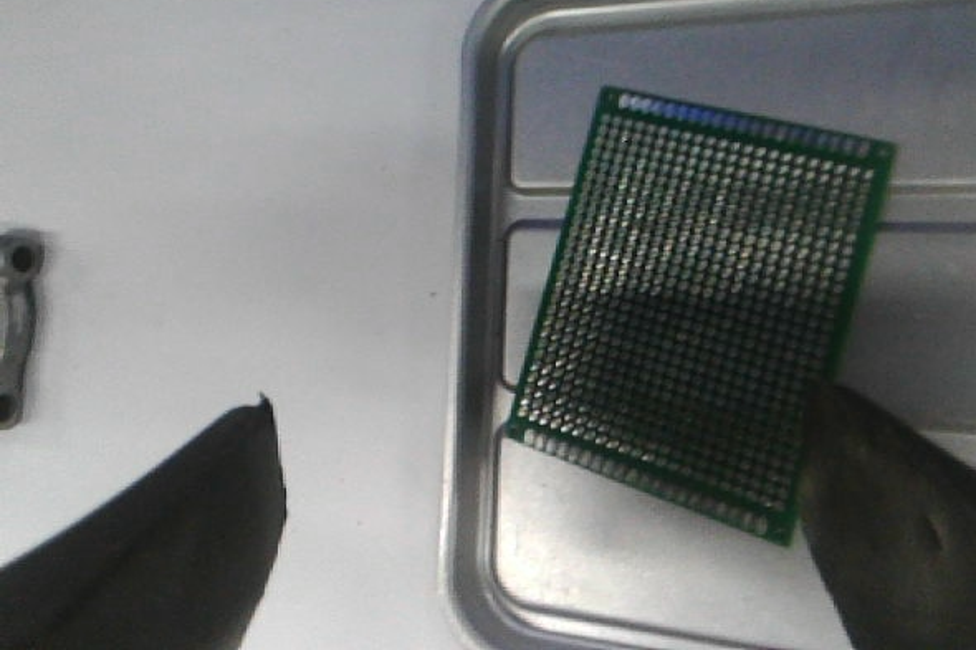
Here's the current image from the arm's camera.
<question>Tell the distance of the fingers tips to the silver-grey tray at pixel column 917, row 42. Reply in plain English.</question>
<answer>Close to 11.1 cm.</answer>
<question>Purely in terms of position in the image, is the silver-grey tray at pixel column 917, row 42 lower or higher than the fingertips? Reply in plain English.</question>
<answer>The silver-grey tray at pixel column 917, row 42 is higher in the image.</answer>
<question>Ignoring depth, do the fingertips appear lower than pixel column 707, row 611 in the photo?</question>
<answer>No.</answer>
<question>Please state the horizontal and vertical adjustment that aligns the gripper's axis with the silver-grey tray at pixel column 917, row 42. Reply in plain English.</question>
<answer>Go 7.3 cm to the right and 5.0 cm up.</answer>
